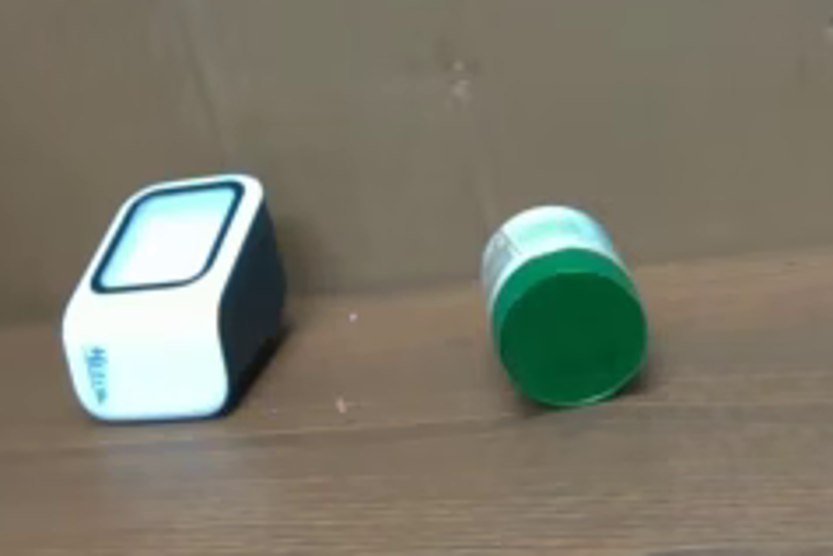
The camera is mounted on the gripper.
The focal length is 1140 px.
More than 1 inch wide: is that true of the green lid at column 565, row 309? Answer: Yes
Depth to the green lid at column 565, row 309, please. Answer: 48.5 centimeters
